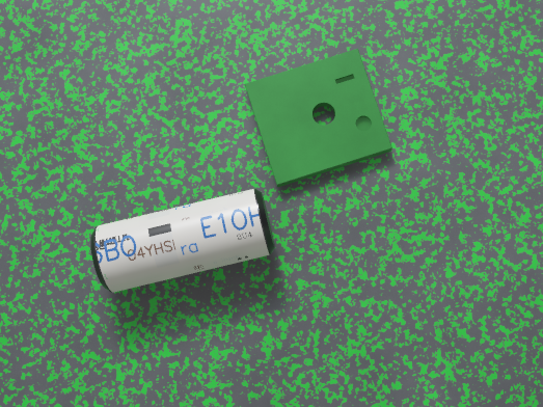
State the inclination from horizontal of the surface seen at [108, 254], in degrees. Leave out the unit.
2
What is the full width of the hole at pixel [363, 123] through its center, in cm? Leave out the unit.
1.3
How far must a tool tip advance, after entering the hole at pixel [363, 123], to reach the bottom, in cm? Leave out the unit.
0.4
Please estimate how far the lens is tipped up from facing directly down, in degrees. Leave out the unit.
9
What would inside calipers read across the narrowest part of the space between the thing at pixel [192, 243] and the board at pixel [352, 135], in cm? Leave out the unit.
1.6
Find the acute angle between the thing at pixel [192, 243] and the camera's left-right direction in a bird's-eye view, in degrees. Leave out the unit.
13
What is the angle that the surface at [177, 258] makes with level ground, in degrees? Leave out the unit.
34
